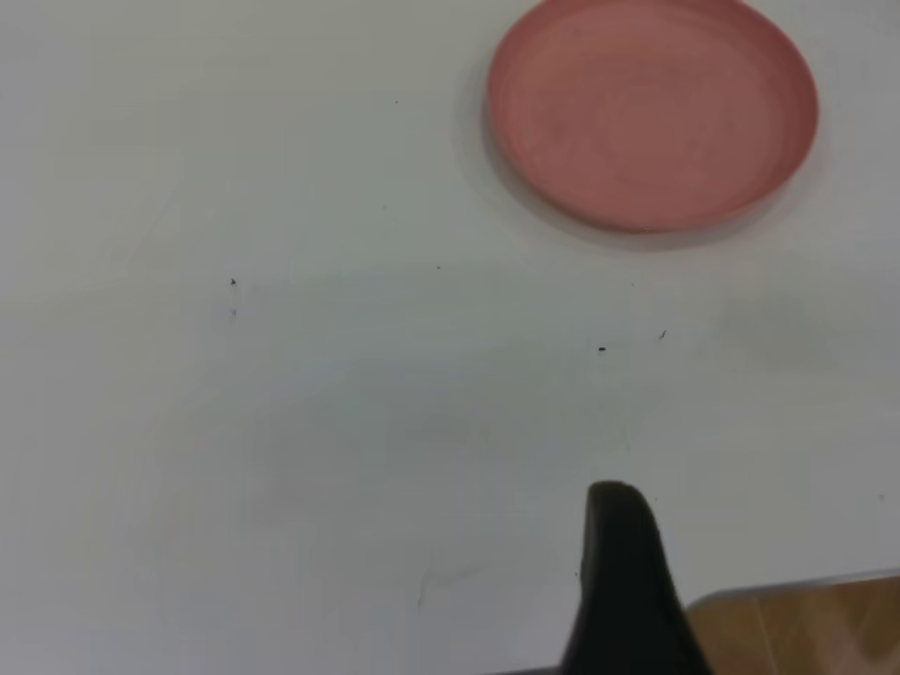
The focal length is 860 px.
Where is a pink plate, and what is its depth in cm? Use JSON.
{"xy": [650, 111], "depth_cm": 53.6}
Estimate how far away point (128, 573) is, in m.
0.413
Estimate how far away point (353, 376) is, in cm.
45.9
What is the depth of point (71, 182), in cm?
51.7
